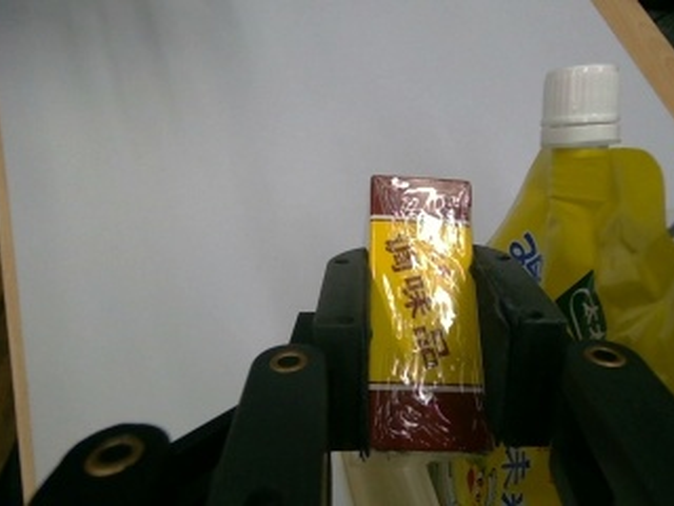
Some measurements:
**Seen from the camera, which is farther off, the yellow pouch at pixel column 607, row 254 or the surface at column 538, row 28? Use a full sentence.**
Between the surface at column 538, row 28 and the yellow pouch at pixel column 607, row 254, the one that lies farther from the camera is the surface at column 538, row 28.

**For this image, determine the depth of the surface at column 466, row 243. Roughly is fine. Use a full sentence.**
Relative to the camera, the surface at column 466, row 243 sits at a depth of 11 cm.

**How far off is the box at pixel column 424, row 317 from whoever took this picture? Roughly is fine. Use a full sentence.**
By my estimate, the box at pixel column 424, row 317 is 10 cm from the camera.

